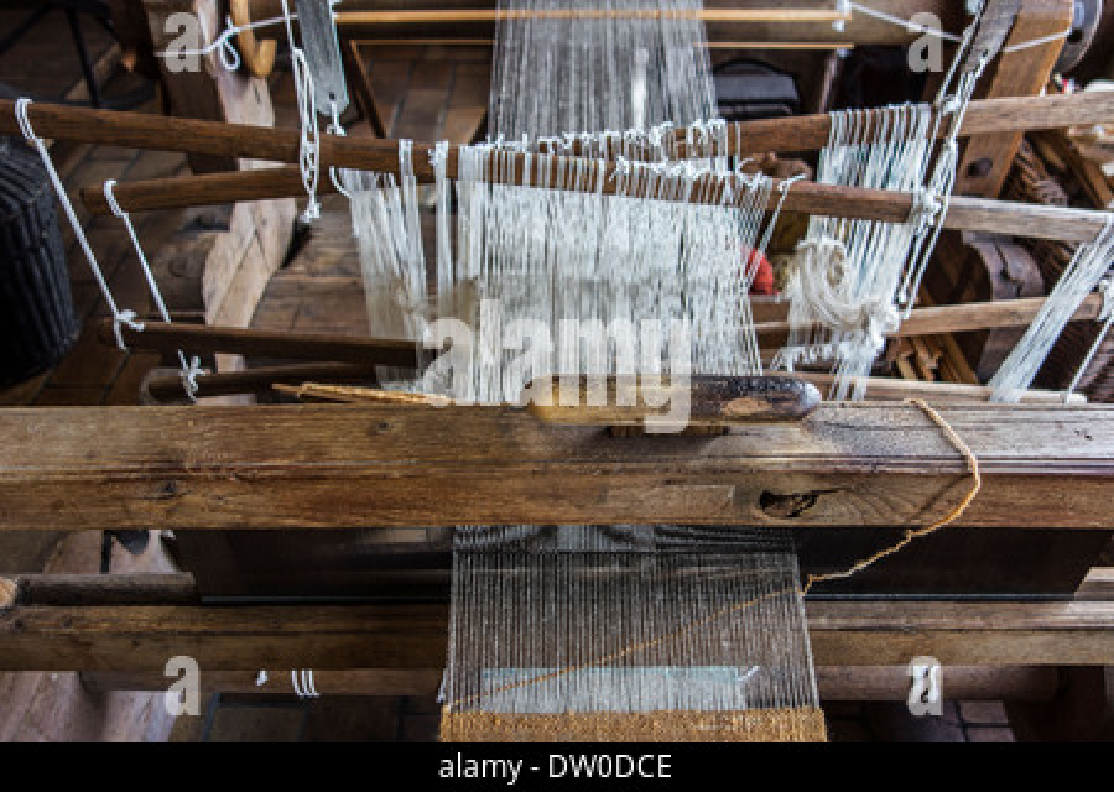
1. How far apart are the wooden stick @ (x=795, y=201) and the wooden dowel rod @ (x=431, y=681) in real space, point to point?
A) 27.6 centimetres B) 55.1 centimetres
B
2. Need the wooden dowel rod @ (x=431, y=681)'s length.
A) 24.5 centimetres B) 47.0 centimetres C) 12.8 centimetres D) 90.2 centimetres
D
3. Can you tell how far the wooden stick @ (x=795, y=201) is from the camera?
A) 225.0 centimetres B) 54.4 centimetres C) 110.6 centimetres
C
